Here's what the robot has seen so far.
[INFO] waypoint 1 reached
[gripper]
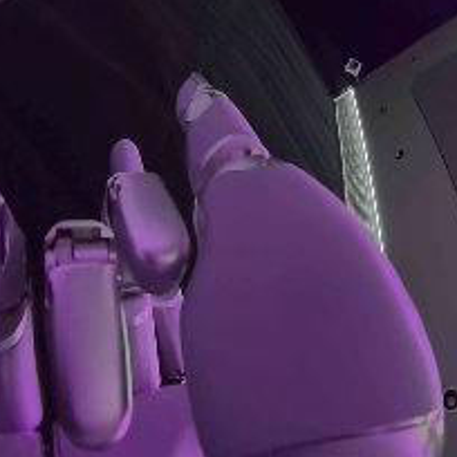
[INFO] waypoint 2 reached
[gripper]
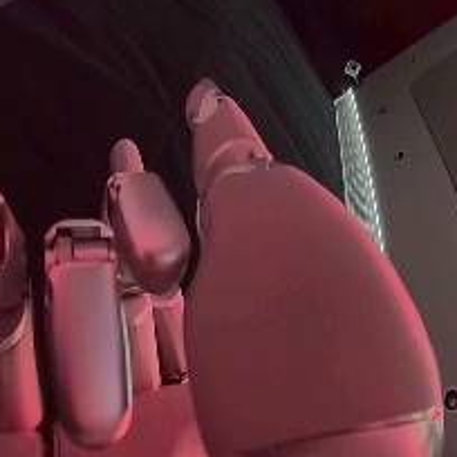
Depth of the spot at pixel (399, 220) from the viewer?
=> Roughly 192 cm
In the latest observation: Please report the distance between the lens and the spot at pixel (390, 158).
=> Roughly 222 cm
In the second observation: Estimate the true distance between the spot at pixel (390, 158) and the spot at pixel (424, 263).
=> Roughly 84 cm
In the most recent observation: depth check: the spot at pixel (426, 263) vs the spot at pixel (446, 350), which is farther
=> The spot at pixel (426, 263)
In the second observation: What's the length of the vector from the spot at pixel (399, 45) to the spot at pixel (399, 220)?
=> Roughly 173 cm
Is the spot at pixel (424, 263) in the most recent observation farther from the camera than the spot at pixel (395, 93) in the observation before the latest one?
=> No
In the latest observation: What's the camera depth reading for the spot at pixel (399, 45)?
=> Roughly 263 cm
